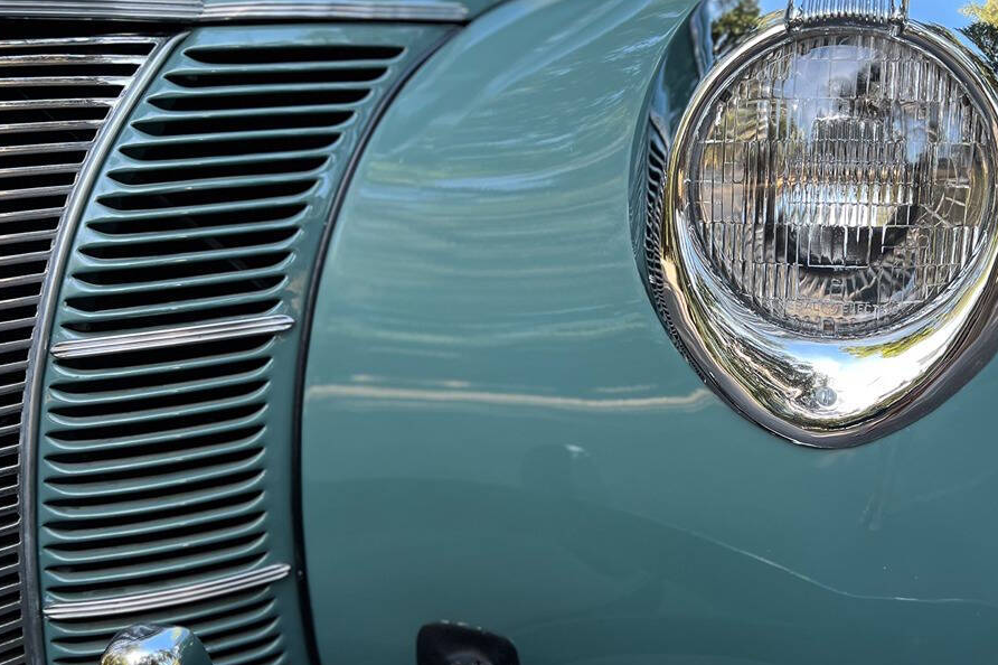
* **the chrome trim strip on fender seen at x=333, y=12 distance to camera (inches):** 49.4
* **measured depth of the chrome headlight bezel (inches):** 42.7
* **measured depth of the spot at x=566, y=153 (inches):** 45.2
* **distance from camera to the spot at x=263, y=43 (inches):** 48.1
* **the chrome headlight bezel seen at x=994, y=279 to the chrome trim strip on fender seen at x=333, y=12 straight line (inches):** 17.6
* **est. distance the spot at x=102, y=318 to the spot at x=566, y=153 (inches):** 10.8
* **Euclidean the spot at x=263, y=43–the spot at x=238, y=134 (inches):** 2.6
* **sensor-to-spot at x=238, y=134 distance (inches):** 47.0
